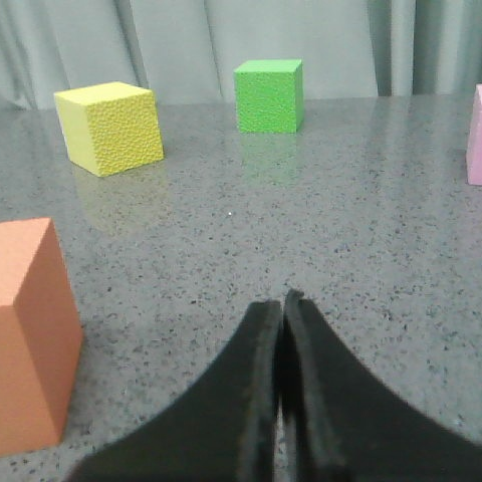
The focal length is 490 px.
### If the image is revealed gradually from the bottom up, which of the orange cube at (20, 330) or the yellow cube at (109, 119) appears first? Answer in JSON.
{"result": "the orange cube"}

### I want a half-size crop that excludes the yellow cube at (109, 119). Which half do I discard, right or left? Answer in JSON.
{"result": "left"}

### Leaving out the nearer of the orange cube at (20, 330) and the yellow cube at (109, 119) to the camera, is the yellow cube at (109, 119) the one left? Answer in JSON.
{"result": "yes"}

